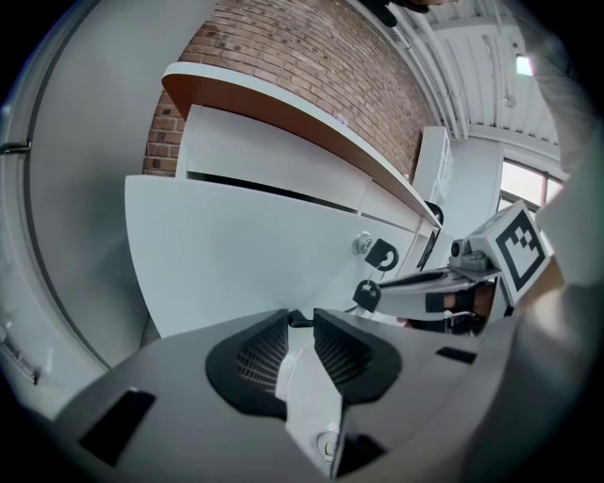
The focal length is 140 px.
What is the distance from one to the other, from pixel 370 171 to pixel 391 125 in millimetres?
1289

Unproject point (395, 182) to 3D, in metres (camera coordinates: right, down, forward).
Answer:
(0.189, -0.118, 0.245)

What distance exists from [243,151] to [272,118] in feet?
0.17

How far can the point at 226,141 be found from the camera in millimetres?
134

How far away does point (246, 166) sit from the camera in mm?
158

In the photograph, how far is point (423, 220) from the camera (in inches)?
21.82

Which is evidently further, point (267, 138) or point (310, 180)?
point (310, 180)

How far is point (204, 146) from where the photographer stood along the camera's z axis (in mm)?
125

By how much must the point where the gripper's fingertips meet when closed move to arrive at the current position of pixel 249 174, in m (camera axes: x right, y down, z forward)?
(-0.073, -0.136, 0.054)

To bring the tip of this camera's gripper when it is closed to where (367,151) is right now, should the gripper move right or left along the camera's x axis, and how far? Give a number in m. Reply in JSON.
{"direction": "right", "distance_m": 0.080}

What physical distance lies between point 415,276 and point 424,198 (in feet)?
5.44

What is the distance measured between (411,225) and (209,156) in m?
0.69

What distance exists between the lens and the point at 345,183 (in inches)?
9.57

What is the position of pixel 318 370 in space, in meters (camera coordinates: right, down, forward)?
(0.074, 0.572, 0.501)

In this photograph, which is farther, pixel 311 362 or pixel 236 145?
pixel 311 362

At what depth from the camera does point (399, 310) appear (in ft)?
0.38

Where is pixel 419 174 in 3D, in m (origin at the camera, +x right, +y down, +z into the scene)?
(1.293, -0.728, 1.226)

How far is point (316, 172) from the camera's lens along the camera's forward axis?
0.21m

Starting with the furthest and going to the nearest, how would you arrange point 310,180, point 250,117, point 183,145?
point 310,180
point 250,117
point 183,145

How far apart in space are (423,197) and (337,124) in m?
1.68

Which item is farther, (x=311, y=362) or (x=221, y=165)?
(x=311, y=362)

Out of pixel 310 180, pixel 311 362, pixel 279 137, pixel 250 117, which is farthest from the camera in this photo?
pixel 311 362

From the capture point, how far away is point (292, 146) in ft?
0.57

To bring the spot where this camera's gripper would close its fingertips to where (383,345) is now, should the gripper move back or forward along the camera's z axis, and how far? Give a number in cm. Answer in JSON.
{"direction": "back", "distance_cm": 5.5}

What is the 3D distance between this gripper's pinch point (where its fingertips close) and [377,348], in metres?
0.06

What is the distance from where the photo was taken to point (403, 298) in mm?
111
